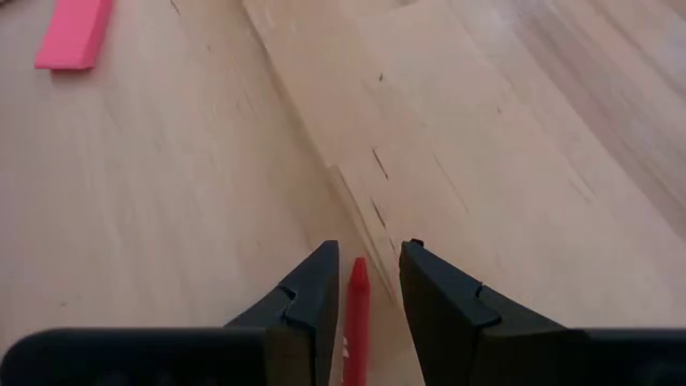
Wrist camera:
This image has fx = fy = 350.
Q1. Viewed upside down, would the pink eraser look lower in the photo than the red crayon?
A) yes B) no
A1. A)

Q2. When the wrist drifts left in the image from above the pink eraser, is it going away from or toward the red crayon?
A) toward B) away from
A2. B)

Q3. Measured horizontally, which is nearer the left border of the photo: the pink eraser or the red crayon?
A) the pink eraser B) the red crayon
A3. A)

